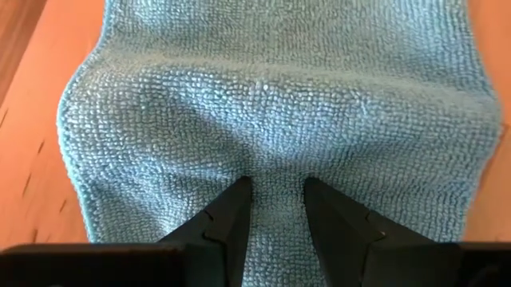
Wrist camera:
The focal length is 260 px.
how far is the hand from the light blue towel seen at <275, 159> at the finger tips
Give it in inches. 0.6 inches
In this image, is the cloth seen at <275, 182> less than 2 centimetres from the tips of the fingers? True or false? true
